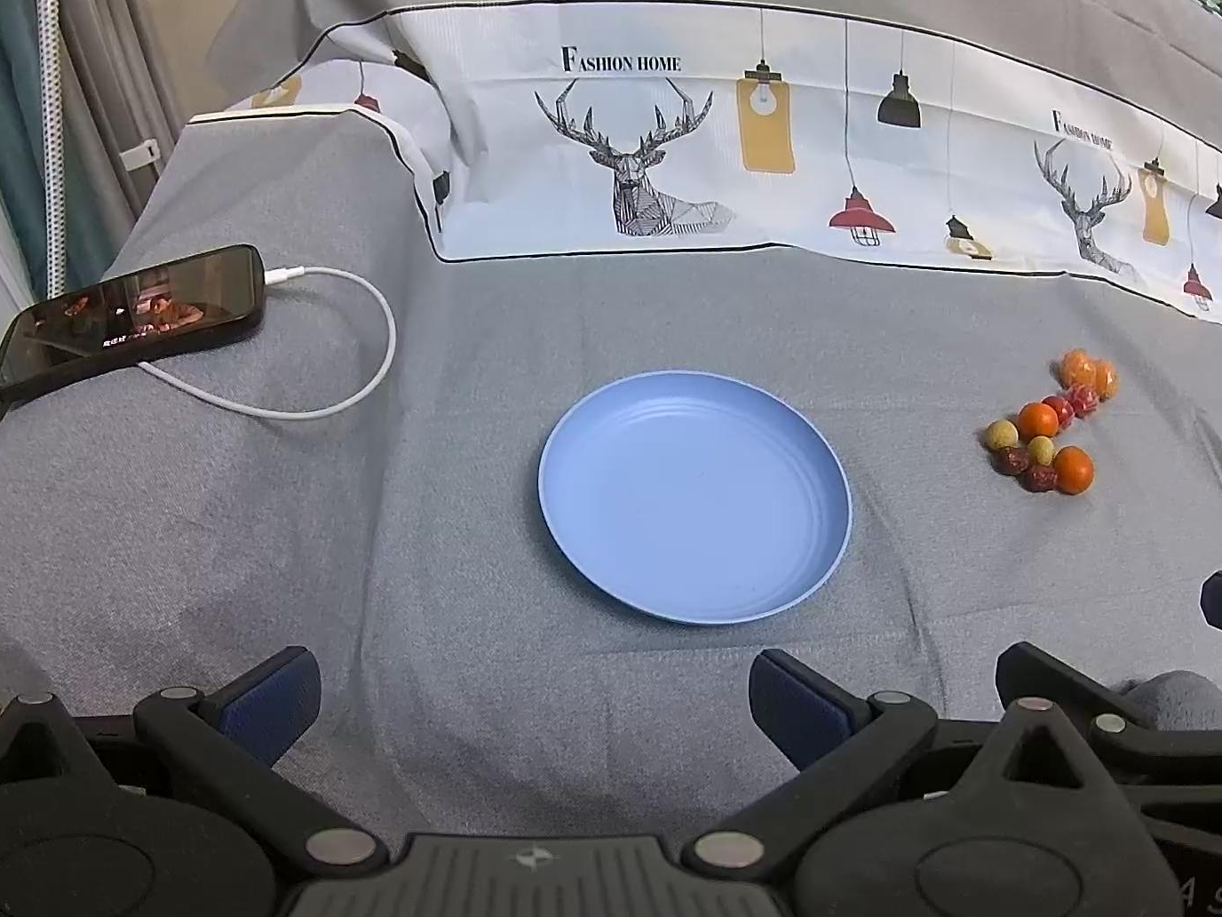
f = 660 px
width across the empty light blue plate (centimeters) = 19.7
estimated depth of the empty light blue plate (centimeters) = 41.2
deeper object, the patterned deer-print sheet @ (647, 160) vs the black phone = patterned deer-print sheet
